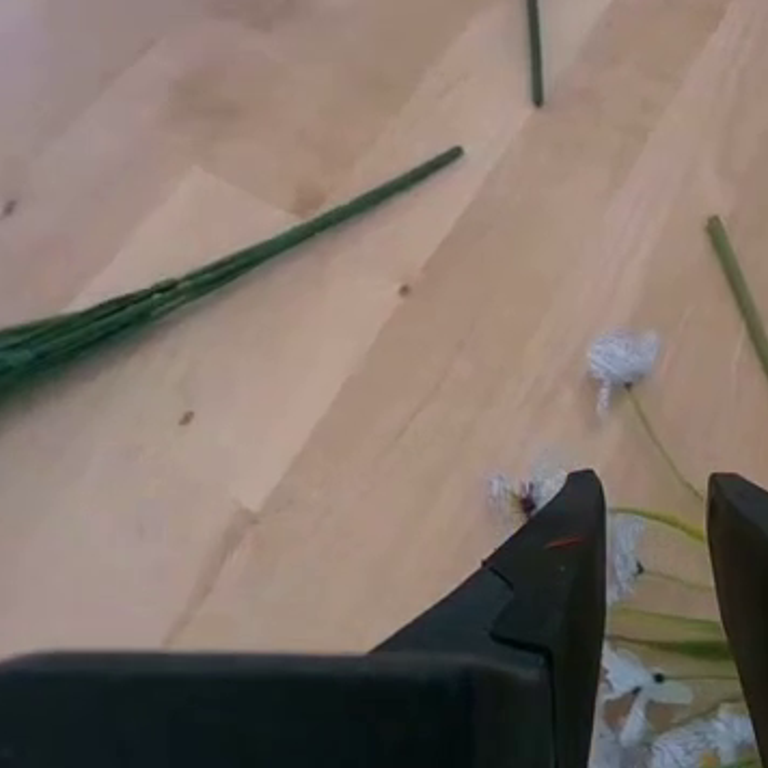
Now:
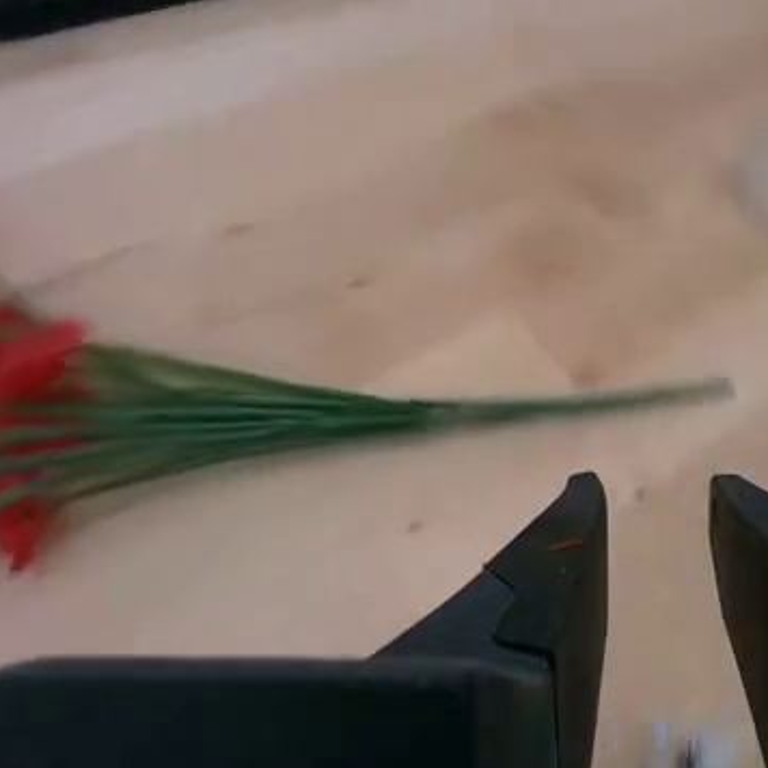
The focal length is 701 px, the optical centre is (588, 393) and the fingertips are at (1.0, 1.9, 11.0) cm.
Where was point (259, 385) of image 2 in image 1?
out of view
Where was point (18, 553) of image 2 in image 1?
out of view
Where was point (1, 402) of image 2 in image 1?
out of view
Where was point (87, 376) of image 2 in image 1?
out of view
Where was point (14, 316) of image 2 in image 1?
out of view
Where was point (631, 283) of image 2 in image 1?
[317, 90]
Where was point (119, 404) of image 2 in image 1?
out of view
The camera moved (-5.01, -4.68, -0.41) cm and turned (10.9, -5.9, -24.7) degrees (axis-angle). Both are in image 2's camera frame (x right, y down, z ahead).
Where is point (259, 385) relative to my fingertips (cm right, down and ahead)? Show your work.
Same point in image 1: out of view, so can't triangulate
Depth by eye ≈ 24.7 cm
Right of the camera = (x - centre x) × depth / focal length = (259 - 588) × 24.7 / 701 = -11.6 cm
Down from the camera = (y - centre y) × depth / focal length = (385 - 393) × 24.7 / 701 = -0.3 cm
Offset = (right, down, depth) - fingertips = (-11.6, -0.3, 24.7) - (1.0, 1.9, 11.0) = (-12.6, -2.2, 13.7) cm
If I closed now, would that point be between the fingertips? no
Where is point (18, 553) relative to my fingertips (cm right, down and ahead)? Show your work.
Same point in image 1: out of view, so can't triangulate
Depth by eye ≈ 21.0 cm
Right of the camera ≈ -17.3 cm
Down from the camera ≈ 4.9 cm
Offset = (right, down, depth) - fingertips = (-17.3, 4.9, 21.0) - (1.0, 1.9, 11.0) = (-18.3, 3.0, 10.0) cm
If I closed now, would that point be between the fingertips? no
